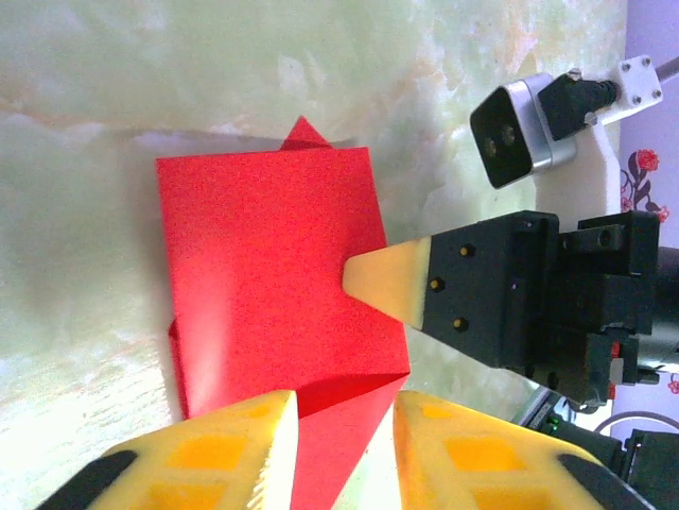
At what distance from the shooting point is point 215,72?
13.9 centimetres

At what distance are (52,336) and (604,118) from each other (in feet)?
0.692

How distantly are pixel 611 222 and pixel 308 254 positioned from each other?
11.2 cm

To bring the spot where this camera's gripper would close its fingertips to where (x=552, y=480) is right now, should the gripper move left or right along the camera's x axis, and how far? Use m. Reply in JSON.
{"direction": "right", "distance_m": 0.028}

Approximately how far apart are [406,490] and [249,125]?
0.124 m

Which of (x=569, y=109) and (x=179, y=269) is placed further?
(x=569, y=109)

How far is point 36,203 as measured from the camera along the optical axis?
108 millimetres

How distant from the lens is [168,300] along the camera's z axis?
0.136 m

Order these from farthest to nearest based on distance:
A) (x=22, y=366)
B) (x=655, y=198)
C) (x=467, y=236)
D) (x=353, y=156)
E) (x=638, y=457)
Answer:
1. (x=655, y=198)
2. (x=638, y=457)
3. (x=353, y=156)
4. (x=467, y=236)
5. (x=22, y=366)

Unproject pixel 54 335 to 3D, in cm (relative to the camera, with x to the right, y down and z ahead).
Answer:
(-7.9, 2.2, 11.4)

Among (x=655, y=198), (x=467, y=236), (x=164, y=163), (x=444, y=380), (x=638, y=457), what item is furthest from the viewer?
(x=655, y=198)

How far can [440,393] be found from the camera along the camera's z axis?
0.880 ft

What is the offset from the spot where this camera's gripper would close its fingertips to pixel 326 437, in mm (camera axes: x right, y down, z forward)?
(-6, 43, 71)

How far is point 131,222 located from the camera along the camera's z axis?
0.125 m

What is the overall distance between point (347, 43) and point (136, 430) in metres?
0.169

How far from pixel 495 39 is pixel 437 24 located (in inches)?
2.74

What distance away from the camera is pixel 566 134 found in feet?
0.551

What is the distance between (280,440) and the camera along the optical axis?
75mm

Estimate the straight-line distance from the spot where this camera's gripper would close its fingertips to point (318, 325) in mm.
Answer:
73

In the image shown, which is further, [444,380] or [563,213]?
[444,380]

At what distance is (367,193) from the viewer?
0.182 metres

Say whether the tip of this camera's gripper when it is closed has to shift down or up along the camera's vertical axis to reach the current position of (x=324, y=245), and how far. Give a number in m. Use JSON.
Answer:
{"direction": "up", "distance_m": 0.033}

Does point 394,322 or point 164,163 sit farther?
point 394,322

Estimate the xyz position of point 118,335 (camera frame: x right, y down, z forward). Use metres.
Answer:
(-0.067, 0.024, 0.126)

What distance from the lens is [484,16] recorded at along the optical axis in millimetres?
256

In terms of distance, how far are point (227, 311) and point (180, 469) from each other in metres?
0.087

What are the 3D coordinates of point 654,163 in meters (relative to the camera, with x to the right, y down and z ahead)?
(0.414, -0.120, 0.543)
